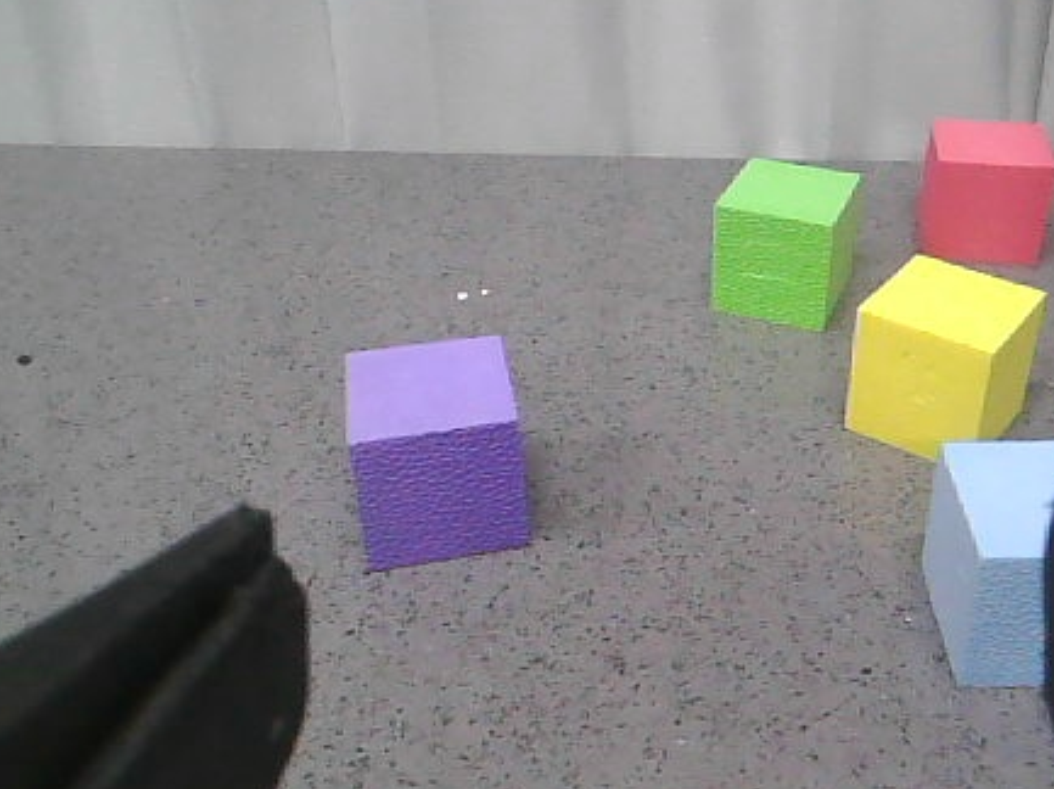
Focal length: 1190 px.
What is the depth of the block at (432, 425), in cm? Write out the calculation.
Physical size ≈ 8.2 cm
Edge pixels: (419, 344), (454, 555)
Size in the image = √((454 - 419)² + (555 - 344)²) = 214 px
Depth = focal length · physical size / size in the image = 1190 · 8.2 / 214 = 45.6 cm
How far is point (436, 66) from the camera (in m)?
0.734
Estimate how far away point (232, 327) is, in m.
0.584
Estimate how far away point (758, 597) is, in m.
0.436
